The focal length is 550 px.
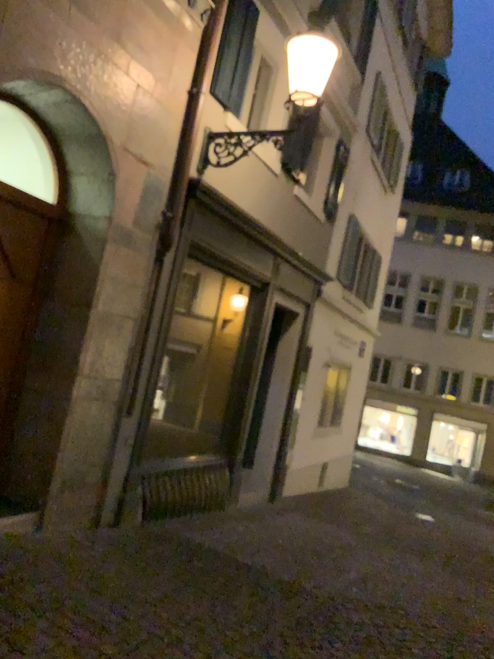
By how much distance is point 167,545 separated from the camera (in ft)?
14.9

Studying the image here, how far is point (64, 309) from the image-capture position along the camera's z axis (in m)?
4.35

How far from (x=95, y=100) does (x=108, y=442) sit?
2693 millimetres

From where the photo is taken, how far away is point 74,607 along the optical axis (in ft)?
9.92

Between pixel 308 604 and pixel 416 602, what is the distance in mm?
1130

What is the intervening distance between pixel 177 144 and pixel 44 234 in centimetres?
141

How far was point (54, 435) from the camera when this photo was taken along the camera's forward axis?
422 centimetres

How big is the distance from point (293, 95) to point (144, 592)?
4.07 meters

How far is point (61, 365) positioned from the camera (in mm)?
4281

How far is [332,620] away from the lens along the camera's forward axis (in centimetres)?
394

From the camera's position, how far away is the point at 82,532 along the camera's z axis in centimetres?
423

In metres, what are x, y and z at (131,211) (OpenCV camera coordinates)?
(-0.94, -0.91, 4.53)

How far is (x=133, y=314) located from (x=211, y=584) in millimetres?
2208

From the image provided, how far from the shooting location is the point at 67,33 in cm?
367

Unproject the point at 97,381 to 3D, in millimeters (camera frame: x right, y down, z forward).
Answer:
(-1191, 470, 4441)

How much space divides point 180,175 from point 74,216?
1033 millimetres

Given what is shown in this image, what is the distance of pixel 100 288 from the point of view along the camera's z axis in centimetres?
432

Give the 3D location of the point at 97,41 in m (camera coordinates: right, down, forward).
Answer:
(-1.04, -1.98, 3.89)
